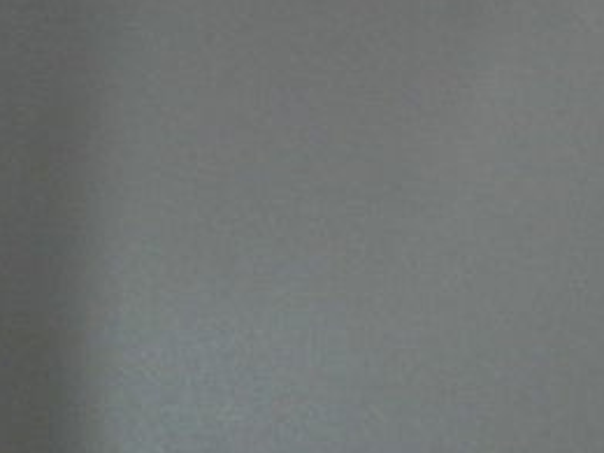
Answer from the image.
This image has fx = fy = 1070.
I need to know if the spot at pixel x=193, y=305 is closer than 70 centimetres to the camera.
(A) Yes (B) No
A
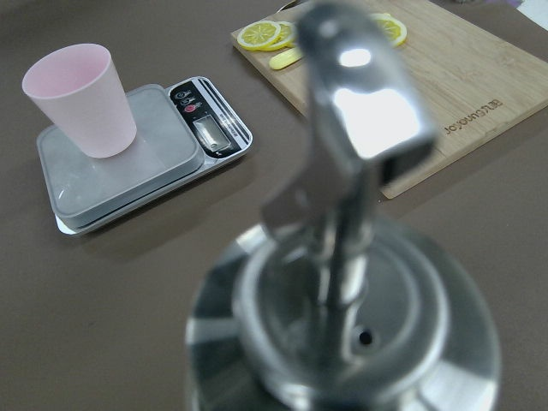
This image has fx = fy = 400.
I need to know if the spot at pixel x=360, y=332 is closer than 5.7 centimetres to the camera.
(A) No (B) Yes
A
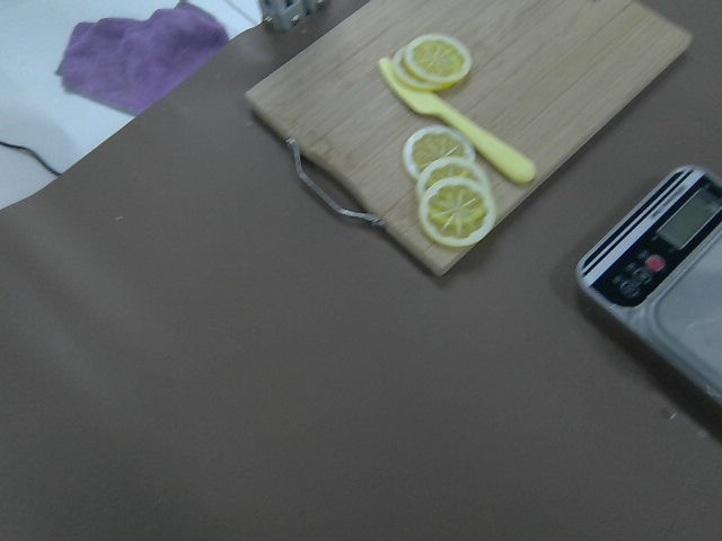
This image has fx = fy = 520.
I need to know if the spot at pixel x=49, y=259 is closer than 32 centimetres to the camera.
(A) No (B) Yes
A
